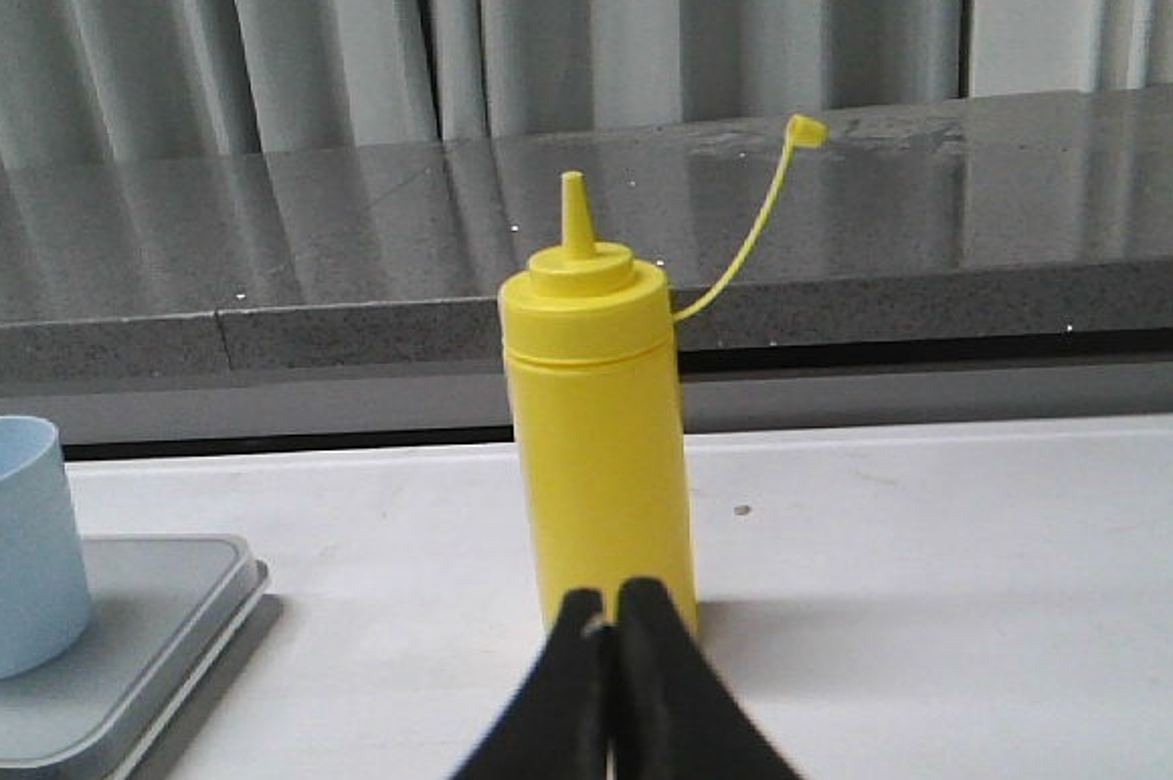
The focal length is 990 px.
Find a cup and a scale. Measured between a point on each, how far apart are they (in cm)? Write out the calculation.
Cup: pixel (33, 603), depth ~ 37.1 cm
Scale: pixel (63, 728), depth ~ 35.4 cm
Difference across the image ~ 4.5 cm
Depth difference = 37.1 - 35.4 = 1.7 cm
Distance = sqrt(difference across the image**2 + depth difference**2) = sqrt(4.5**2 + 1.7**2) = 4.8 cm
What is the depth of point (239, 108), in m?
1.17
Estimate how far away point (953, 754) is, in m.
0.36
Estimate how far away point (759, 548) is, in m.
0.49
